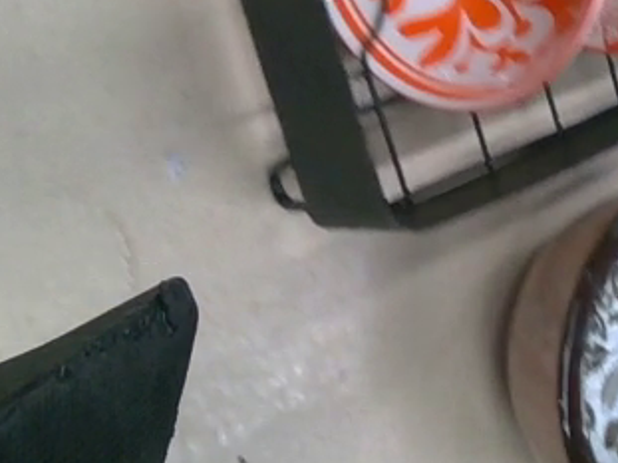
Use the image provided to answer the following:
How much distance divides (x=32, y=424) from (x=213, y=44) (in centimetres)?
19.5

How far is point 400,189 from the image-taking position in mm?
312

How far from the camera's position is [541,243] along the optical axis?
34.1cm

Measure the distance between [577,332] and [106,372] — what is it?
18.2cm

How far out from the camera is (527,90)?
9.34 inches

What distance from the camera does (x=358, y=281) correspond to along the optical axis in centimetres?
30.7

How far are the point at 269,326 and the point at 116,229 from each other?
59mm

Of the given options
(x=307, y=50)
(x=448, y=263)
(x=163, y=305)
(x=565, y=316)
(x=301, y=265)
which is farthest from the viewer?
(x=448, y=263)

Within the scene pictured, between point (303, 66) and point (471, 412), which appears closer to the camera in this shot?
point (303, 66)

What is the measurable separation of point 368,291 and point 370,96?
6.9 centimetres

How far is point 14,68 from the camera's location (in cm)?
25.9

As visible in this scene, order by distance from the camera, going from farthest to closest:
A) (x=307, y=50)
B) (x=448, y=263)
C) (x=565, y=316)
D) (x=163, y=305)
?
(x=448, y=263) → (x=565, y=316) → (x=307, y=50) → (x=163, y=305)

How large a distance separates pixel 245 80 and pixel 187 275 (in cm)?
6.5

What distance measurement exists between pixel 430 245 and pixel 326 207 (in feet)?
0.24

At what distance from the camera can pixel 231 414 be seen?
29.0cm

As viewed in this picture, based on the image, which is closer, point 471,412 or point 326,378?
point 326,378

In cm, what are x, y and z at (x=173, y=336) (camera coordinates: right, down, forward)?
(-2.1, 1.6, 14.6)

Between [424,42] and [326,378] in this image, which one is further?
[326,378]

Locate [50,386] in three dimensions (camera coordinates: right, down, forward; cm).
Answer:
(-2.9, 1.7, 10.8)

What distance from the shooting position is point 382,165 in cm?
30.8

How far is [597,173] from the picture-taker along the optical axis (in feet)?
1.15

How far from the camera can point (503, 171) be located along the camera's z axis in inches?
11.89

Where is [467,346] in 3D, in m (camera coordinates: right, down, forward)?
(0.061, 0.044, 0.327)
